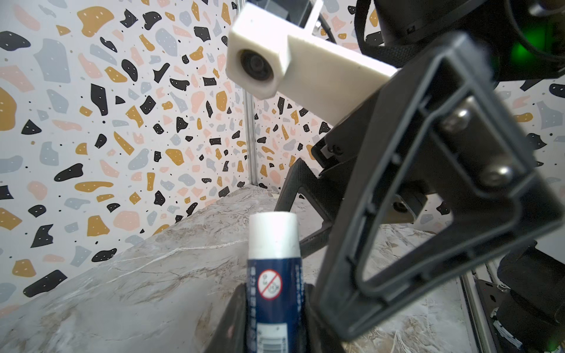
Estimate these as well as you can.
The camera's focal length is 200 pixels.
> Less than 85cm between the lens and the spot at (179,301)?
Yes
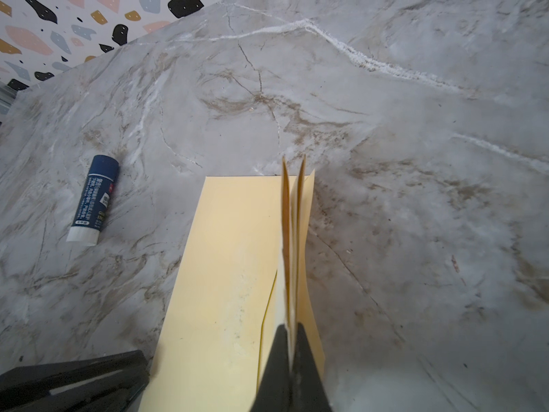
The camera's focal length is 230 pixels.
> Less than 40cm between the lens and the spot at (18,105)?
No
